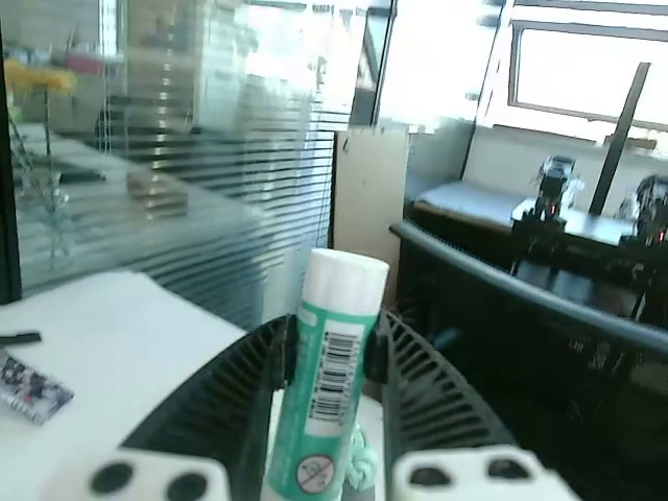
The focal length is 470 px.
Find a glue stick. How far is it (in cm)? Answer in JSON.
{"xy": [344, 282], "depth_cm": 12.6}
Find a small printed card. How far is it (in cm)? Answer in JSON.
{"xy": [28, 391], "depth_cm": 48.4}
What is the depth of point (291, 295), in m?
1.277
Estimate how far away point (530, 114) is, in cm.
189.4
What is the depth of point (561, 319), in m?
0.467
